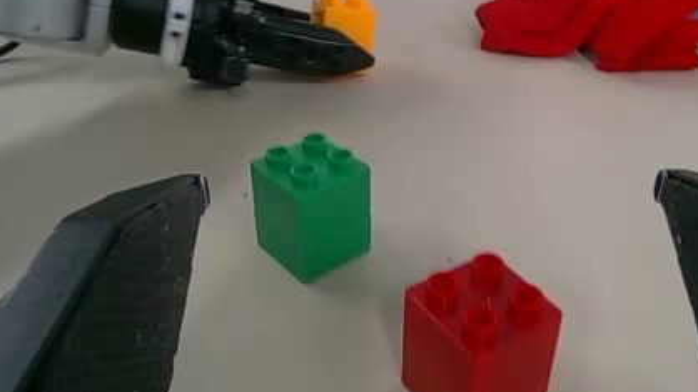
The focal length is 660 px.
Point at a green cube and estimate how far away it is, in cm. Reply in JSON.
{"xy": [314, 204], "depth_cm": 22.5}
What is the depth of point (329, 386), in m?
0.197
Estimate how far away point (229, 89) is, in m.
0.388
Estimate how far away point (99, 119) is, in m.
0.356
